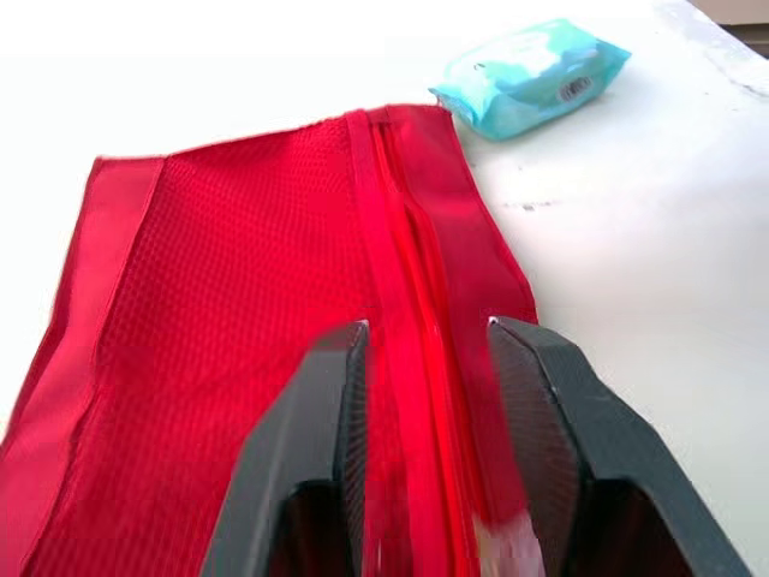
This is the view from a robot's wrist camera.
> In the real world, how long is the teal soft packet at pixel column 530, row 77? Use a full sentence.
The span of the teal soft packet at pixel column 530, row 77 along its longest direction is 8.0 cm.
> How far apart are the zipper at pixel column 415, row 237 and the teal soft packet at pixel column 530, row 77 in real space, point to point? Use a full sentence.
Taking depth into account, the zipper at pixel column 415, row 237 and the teal soft packet at pixel column 530, row 77 are 11.4 cm apart.
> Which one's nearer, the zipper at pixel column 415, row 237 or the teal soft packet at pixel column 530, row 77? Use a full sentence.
Of the zipper at pixel column 415, row 237 and the teal soft packet at pixel column 530, row 77, the lower depth value goes to the zipper.
